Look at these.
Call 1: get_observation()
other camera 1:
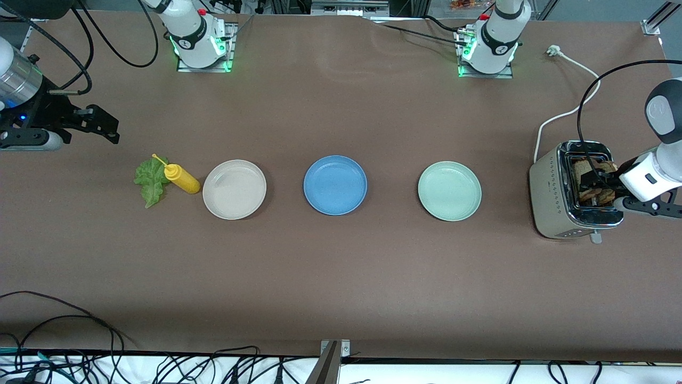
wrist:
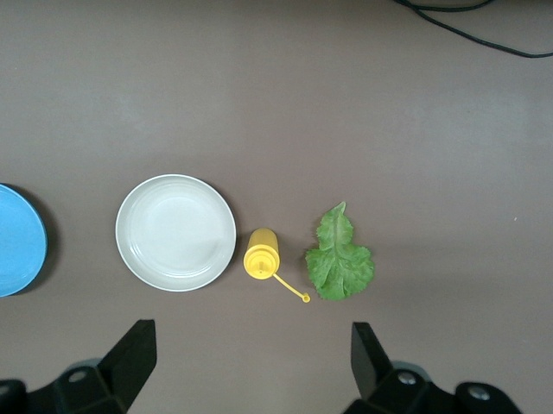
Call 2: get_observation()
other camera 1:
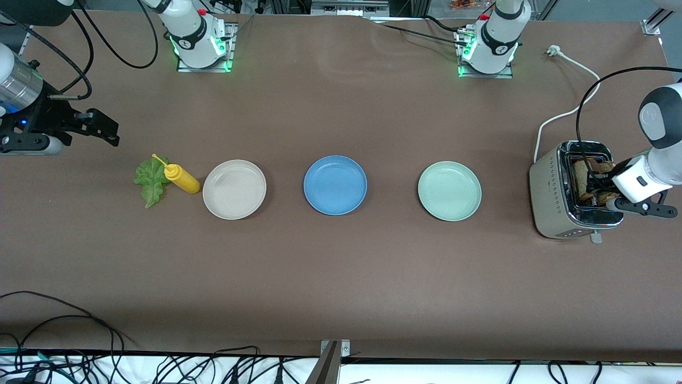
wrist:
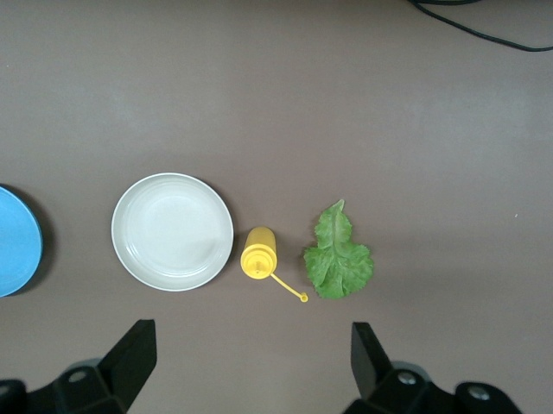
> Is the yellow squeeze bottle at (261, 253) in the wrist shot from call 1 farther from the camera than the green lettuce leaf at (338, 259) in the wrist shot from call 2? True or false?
False
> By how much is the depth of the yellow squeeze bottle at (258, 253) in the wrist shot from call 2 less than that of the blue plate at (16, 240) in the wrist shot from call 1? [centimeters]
12.5 cm
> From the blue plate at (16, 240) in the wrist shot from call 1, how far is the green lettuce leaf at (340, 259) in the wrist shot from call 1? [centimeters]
54.7 cm
